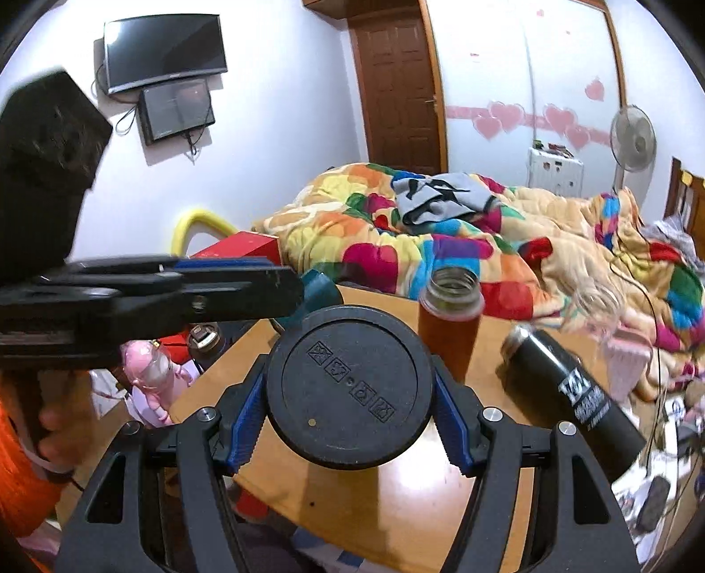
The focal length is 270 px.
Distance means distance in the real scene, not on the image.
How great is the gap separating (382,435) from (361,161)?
3.184 meters

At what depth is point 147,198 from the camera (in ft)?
3.240

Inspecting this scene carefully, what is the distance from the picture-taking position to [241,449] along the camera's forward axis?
0.068m

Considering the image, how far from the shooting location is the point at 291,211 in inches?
31.10

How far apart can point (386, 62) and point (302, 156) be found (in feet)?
4.775

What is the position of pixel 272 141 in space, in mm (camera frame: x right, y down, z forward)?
(-549, -1017, 1666)

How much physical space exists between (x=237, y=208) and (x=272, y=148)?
531 mm

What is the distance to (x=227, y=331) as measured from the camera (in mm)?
549

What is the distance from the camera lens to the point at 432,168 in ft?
8.541

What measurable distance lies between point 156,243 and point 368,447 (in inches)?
55.85

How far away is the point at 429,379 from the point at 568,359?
0.220 metres

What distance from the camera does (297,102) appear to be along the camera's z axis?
1.777 m

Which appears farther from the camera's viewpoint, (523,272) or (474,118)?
(474,118)

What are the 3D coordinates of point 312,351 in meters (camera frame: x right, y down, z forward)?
(-0.016, 0.025, 0.105)

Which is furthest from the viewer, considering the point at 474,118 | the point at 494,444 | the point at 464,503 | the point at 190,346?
the point at 474,118

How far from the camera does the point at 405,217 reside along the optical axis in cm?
80.5

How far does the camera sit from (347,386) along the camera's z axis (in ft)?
0.318

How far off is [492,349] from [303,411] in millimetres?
301

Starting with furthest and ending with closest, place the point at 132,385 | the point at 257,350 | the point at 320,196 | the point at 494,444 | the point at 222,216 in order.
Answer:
the point at 222,216 > the point at 320,196 > the point at 132,385 > the point at 257,350 > the point at 494,444

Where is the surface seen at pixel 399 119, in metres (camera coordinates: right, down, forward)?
(0.499, -1.737, 2.444)

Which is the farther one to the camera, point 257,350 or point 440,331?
point 257,350

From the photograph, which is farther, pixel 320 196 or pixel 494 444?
pixel 320 196

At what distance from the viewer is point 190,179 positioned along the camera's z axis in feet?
3.894
